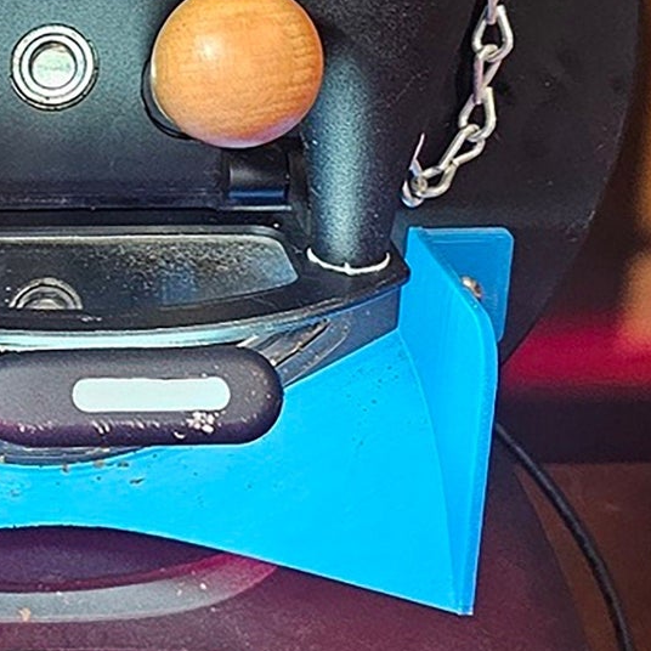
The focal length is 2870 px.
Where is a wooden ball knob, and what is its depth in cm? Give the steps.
Location: (236, 64)
Opposite edges: (153, 96), (317, 35)
Size in the image = sqrt((317 - 153)**2 + (96 - 35)**2) = 175 px
Physical size ~ 3.5 cm
Distance = focal length * physical size / size in the image = 2870 * 3.5 / 175 = 57.4 cm
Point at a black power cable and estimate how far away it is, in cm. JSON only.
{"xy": [603, 589], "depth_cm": 84.1}
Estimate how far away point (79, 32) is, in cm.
63.2
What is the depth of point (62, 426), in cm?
57.1
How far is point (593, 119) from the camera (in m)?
0.66
